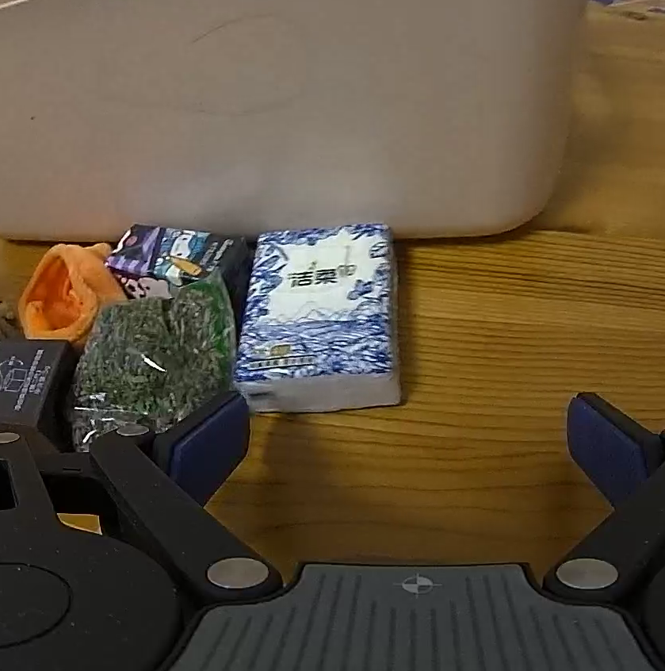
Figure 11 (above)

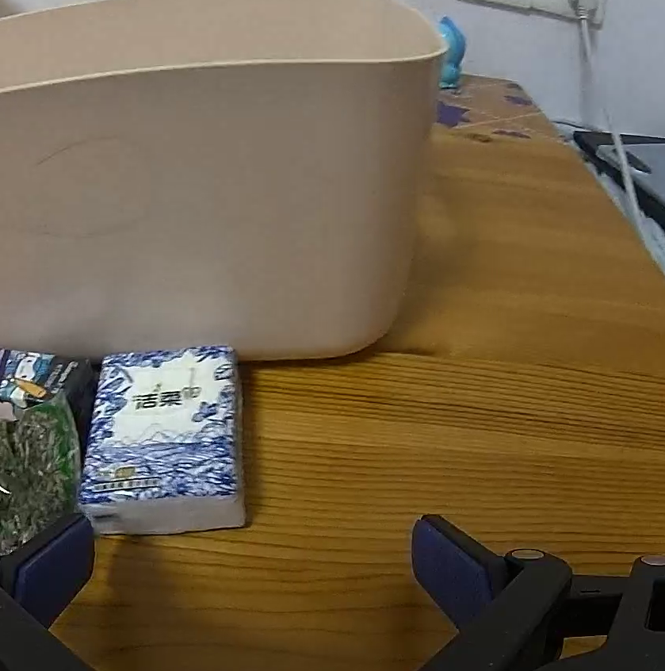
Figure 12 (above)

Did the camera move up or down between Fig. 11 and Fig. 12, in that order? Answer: up
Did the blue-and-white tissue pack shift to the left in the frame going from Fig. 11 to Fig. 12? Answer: yes
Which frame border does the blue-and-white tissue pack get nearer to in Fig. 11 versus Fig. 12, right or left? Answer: right
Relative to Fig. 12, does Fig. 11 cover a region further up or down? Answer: down
